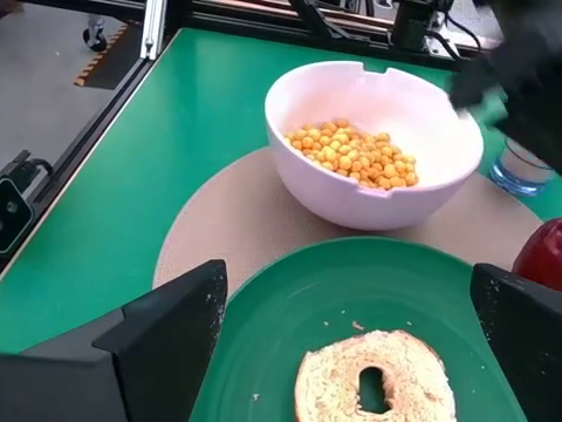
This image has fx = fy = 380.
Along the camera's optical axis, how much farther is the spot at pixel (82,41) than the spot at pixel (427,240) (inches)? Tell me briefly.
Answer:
76 inches, approximately.
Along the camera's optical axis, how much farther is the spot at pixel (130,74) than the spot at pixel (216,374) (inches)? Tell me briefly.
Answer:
11 inches, approximately.
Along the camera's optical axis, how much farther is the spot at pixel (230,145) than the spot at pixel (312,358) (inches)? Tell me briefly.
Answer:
7 inches, approximately.
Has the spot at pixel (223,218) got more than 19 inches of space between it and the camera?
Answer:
Nope.
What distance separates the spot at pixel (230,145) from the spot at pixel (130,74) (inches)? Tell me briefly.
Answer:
Straight line: 7 inches.
